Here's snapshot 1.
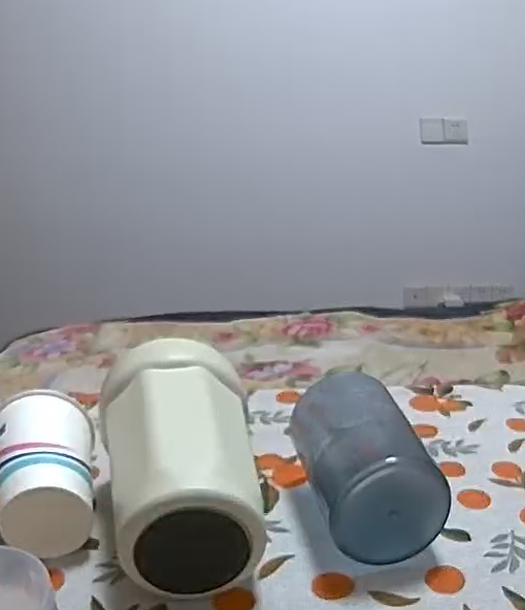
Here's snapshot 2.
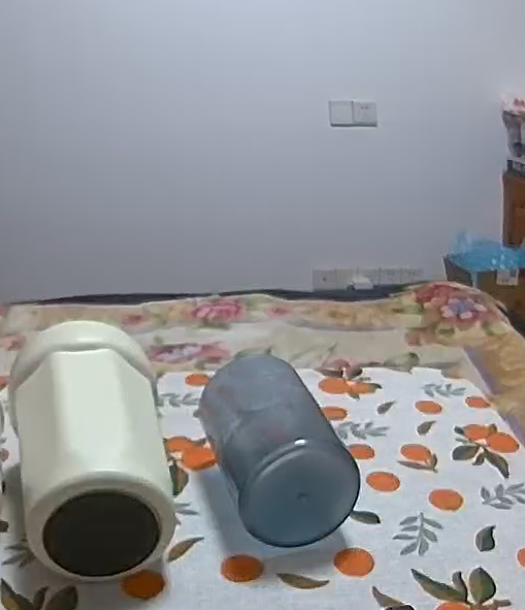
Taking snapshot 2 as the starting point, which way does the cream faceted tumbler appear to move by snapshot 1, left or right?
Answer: Right.
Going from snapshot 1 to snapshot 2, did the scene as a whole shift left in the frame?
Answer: Yes.
